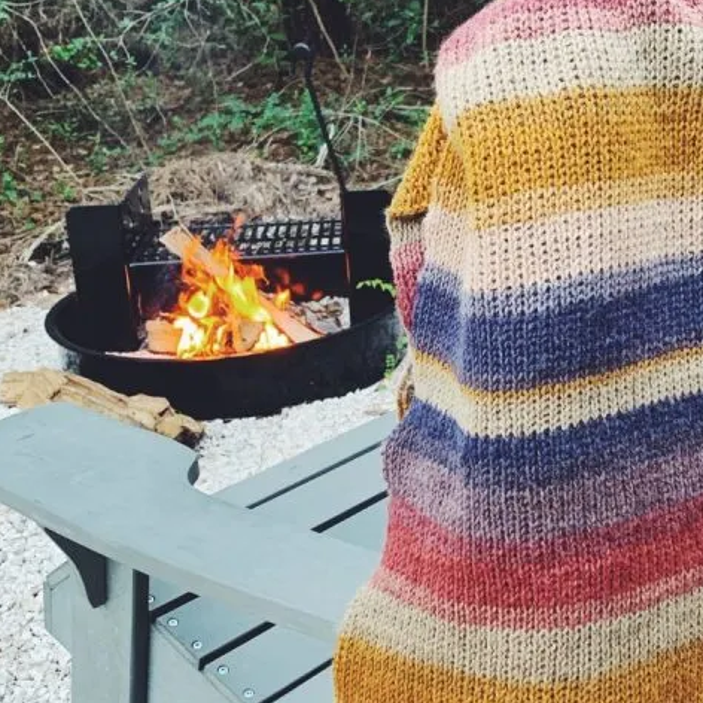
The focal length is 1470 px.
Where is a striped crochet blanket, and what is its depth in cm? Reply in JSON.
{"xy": [657, 387], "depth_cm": 115.8}
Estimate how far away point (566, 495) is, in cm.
111.8
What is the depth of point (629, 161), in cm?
109.8
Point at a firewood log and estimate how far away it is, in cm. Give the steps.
Position in the image: (97, 401)
Opposite edges: (3, 379), (203, 429)
Size in the image = √((203 − 3)² + (429 − 379)²) = 206 px
True size ≈ 40.6 cm
Distance from the camera = focal length × true size ÷ size in the image = 1470 × 40.6 ÷ 206 = 289.7 cm
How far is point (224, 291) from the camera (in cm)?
316.6
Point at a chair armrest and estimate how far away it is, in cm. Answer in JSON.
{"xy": [158, 514], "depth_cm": 141.2}
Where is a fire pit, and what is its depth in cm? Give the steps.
Position in the image: (230, 303)
Opposite edges: (52, 309), (390, 300)
Size in the image = √((390 − 52)² + (309 − 300)²) = 338 px
True size ≈ 73.0 cm
Distance from the camera = focal length × true size ÷ size in the image = 1470 × 73.0 ÷ 338 = 317.5 cm
